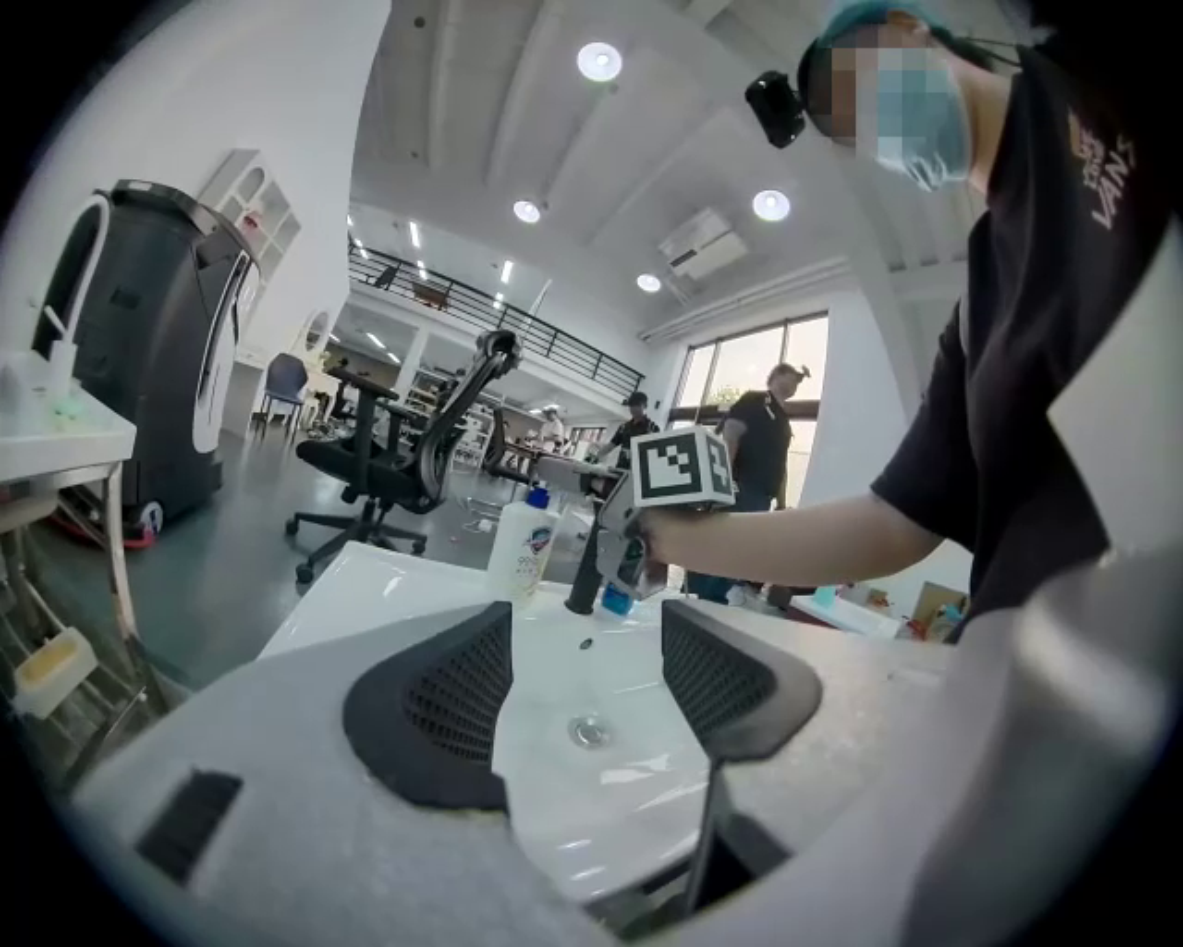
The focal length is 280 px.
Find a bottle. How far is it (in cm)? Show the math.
Position in the image: (522, 550)
Endpoints: (496, 538), (550, 552)
Span in pixels = √((550 - 496)² + (552 - 538)²) = 56 px
Real span ≈ 7.5 cm
Depth = focal length · real span / span in pixels = 280 · 7.5 / 56 = 37.5 cm
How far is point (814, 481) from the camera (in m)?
3.04
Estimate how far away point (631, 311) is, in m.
6.79
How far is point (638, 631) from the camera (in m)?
0.40
